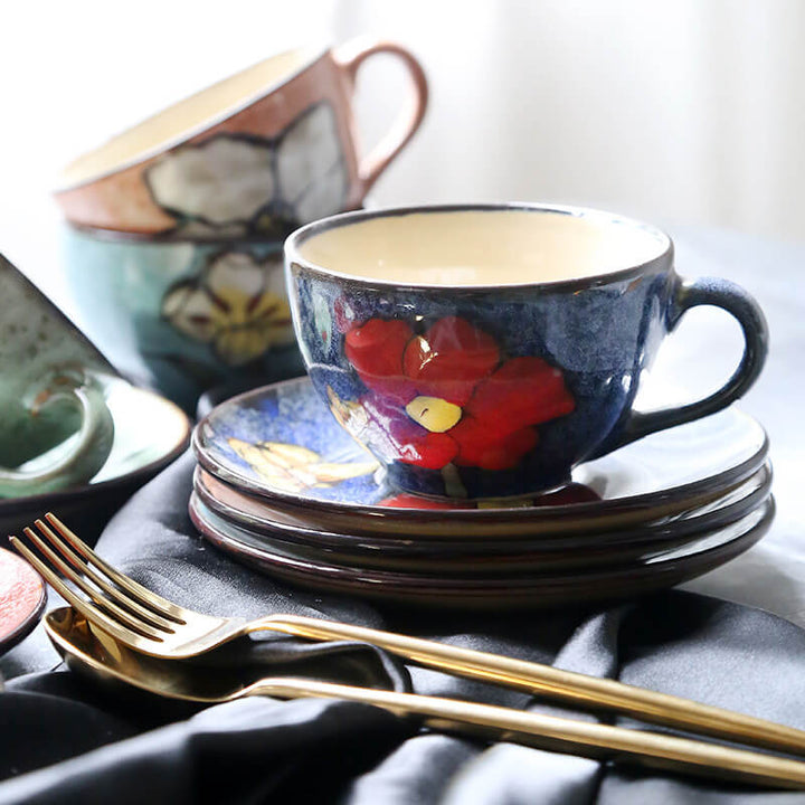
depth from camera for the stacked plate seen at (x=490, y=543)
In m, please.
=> about 0.503 meters
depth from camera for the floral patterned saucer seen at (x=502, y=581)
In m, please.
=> about 0.502 meters
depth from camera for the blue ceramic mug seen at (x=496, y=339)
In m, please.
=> about 0.524 meters
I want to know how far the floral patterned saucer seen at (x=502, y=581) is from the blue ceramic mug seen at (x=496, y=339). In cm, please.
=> about 6.7 centimeters
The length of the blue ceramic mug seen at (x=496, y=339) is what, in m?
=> about 0.134 meters
